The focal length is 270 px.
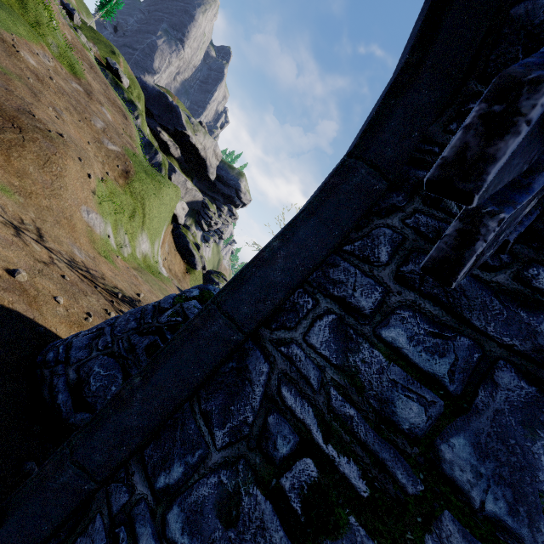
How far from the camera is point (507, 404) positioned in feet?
4.01

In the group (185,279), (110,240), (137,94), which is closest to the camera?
(110,240)

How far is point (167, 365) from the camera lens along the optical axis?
5.95 ft

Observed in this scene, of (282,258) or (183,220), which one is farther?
(183,220)

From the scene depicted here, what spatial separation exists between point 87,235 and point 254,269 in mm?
13989

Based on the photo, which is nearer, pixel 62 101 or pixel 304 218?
pixel 304 218

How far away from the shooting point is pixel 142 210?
21625mm

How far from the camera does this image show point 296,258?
191 centimetres

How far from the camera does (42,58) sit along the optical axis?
19.8 meters

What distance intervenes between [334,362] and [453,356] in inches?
24.0

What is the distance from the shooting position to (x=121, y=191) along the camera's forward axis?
757 inches

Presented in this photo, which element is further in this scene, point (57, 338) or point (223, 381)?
point (57, 338)

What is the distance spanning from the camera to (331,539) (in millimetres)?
1243

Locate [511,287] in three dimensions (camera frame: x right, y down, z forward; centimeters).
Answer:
(123, 8, 139)

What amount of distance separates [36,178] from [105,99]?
975 inches

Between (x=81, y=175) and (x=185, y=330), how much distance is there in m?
15.3

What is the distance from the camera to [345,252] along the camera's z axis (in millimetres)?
1952

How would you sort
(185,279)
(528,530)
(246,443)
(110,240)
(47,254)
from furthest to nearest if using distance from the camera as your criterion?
(185,279) → (110,240) → (47,254) → (246,443) → (528,530)

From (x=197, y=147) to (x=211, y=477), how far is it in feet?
252

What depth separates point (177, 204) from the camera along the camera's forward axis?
3197 centimetres

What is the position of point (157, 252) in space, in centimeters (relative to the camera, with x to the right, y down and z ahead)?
(-1150, -192, 2736)

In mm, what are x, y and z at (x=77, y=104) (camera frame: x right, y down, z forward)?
(-14002, -12041, 19609)

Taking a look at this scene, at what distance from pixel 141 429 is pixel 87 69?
41.8 metres
